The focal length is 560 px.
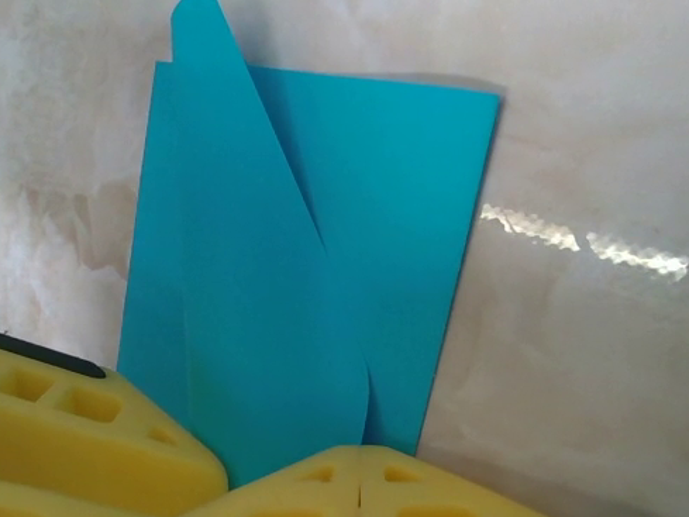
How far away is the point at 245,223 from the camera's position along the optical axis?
0.332 ft

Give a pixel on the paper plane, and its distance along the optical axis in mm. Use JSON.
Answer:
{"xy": [319, 275], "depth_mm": 96}

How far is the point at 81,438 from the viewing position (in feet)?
0.29

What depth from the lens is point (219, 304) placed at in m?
0.10

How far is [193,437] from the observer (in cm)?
10.5

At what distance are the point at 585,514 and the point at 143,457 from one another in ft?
0.22

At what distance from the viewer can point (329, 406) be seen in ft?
0.31

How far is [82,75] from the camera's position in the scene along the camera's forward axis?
163 mm

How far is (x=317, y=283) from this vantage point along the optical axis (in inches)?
3.78

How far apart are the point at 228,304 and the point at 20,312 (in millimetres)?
132

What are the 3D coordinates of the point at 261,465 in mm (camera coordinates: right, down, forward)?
(-15, 37, 98)

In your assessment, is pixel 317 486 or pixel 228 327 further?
pixel 228 327

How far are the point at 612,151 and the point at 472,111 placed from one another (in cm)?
2.0

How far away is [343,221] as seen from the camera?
95mm

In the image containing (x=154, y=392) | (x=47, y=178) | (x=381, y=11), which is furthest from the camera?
(x=47, y=178)

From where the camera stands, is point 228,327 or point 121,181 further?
point 121,181

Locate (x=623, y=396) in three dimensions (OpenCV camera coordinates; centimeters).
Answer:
(3.6, 1.8, 7.0)

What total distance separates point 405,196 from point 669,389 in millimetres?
46
